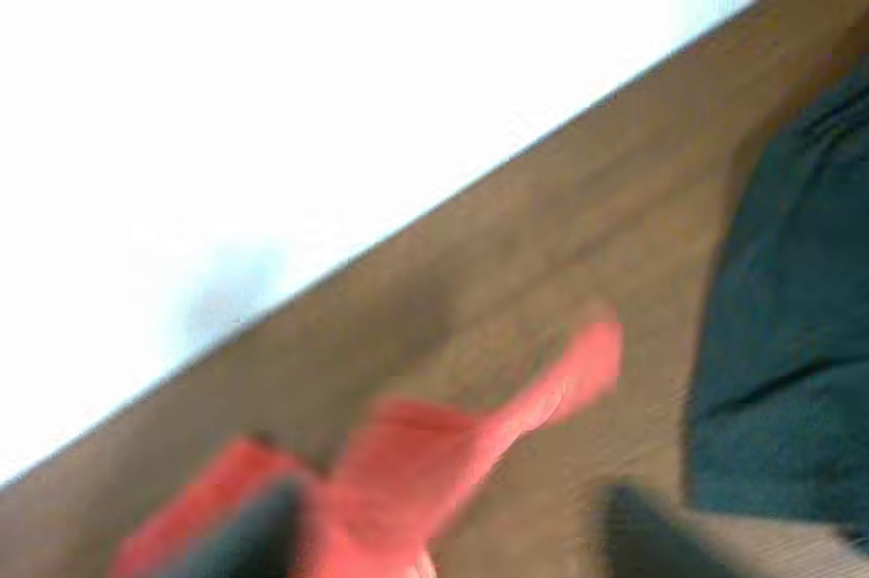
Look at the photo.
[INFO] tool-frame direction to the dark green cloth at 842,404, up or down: down
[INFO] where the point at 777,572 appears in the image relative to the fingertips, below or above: below
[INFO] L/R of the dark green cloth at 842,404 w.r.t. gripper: right
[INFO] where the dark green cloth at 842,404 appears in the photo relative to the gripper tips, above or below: above
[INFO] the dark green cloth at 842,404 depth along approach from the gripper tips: 179 millimeters
